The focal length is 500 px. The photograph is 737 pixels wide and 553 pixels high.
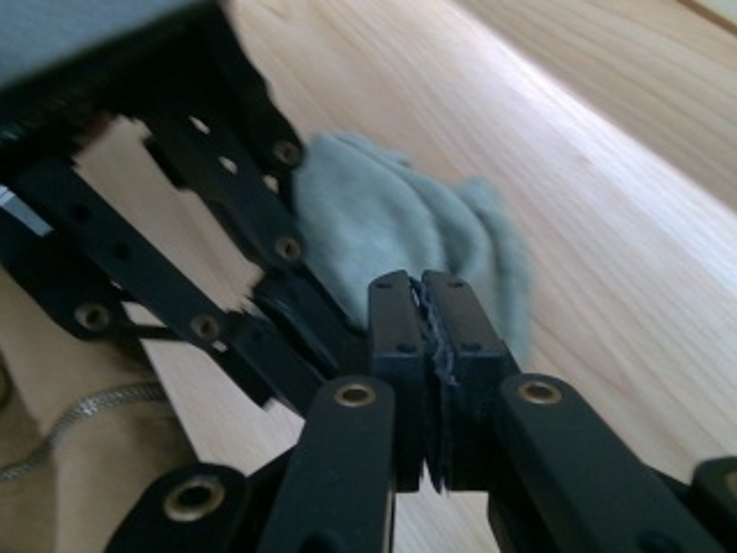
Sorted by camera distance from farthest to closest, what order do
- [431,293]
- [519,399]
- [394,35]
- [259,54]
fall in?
[259,54] > [394,35] > [431,293] > [519,399]

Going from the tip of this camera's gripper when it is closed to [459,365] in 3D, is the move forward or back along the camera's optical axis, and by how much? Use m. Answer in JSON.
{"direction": "back", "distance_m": 0.047}

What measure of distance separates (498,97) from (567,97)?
0.023 m

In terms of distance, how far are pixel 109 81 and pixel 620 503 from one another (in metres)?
0.106

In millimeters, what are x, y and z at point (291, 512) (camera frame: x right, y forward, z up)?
(-7, 46, -22)

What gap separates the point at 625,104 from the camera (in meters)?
0.157

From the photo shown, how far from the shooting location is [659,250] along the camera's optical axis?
14.2cm

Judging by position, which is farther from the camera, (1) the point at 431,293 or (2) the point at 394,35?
(2) the point at 394,35

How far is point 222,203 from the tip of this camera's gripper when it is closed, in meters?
0.049

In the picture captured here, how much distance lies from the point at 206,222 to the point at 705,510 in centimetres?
18.3

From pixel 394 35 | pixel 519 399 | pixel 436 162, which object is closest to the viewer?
pixel 519 399

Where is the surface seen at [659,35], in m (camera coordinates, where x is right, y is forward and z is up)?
(0.094, 0.160, 0.078)

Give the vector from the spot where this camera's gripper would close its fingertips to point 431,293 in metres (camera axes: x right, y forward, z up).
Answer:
(0.001, -0.027, 0.004)

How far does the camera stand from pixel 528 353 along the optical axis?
0.145m

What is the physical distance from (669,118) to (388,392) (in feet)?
0.465

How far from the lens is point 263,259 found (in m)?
0.115

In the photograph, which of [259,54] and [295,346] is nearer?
[295,346]

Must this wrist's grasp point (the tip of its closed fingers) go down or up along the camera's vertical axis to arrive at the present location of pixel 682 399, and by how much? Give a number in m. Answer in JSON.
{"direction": "down", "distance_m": 0.026}

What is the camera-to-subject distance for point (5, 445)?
0.212 m

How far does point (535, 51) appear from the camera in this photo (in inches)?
6.81

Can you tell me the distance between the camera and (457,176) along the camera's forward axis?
0.169 meters

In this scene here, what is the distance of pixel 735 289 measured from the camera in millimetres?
133

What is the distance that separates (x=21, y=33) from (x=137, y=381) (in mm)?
167

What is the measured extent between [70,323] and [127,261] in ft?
0.053

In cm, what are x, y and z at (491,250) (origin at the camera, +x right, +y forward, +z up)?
(3.4, 13.9, 0.7)

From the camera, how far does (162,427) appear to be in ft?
0.670

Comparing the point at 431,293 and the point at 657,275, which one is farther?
the point at 657,275
